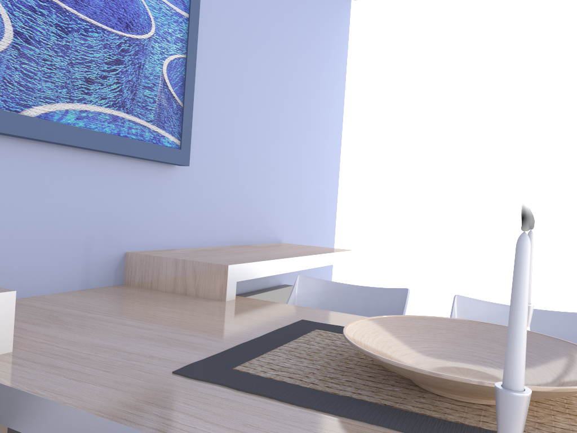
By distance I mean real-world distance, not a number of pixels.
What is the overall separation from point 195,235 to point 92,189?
2.05ft

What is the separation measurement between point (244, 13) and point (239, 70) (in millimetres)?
285

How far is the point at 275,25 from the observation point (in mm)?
2789

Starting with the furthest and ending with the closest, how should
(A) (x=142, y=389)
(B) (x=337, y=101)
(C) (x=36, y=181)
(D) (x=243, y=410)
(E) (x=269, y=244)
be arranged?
(B) (x=337, y=101) → (E) (x=269, y=244) → (C) (x=36, y=181) → (A) (x=142, y=389) → (D) (x=243, y=410)

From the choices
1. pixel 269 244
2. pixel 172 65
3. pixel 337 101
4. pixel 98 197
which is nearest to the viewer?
pixel 98 197

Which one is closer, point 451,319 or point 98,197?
point 451,319

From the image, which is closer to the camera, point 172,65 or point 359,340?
point 359,340

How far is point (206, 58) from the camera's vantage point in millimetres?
2249

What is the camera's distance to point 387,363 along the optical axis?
32.5 inches

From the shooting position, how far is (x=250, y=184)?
2.66 metres

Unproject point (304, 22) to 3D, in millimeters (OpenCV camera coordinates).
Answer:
(100, -1208, 3119)

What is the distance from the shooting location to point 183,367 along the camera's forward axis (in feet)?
3.14

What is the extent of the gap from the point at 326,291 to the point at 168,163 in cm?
80

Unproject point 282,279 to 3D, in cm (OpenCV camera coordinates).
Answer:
(-4, 39, 308)

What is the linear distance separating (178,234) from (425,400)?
1487mm

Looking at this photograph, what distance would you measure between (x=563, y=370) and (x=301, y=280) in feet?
3.62

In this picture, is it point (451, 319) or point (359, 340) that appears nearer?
point (359, 340)

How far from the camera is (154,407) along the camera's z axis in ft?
2.54

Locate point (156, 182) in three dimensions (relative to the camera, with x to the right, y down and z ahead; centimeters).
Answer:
(-53, -14, 201)

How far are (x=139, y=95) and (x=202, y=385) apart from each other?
124 cm

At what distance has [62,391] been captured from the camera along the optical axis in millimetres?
811

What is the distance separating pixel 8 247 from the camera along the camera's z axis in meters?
1.46

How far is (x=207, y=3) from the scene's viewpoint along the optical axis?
223 cm
